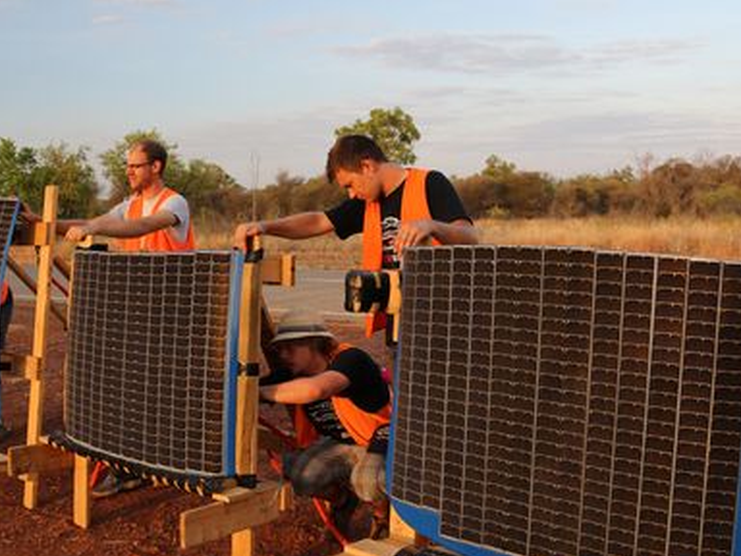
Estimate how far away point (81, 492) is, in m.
5.148
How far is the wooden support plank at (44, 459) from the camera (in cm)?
518.6
